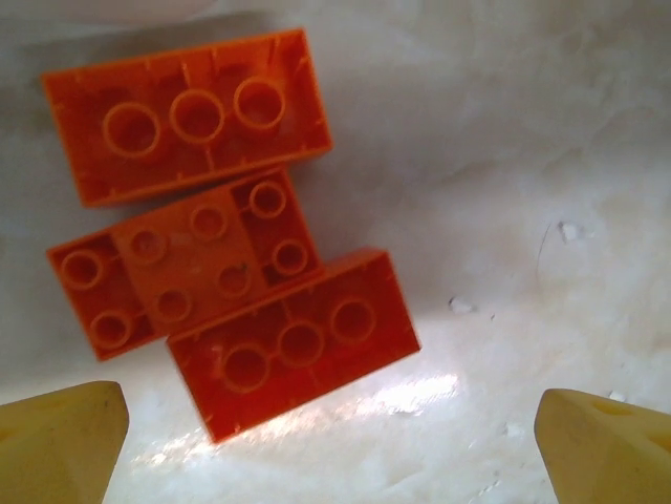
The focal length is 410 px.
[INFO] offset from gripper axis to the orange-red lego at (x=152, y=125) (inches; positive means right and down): [-2, -2]
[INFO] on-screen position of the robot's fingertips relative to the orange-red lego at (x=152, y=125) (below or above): below
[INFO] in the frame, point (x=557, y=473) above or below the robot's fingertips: below
